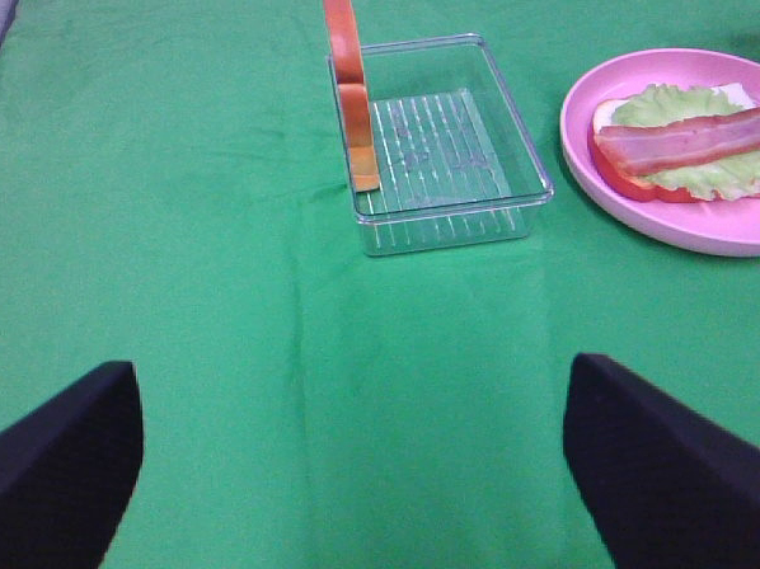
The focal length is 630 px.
How far is the fingertip position from the plate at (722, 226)? -> 41.4 centimetres
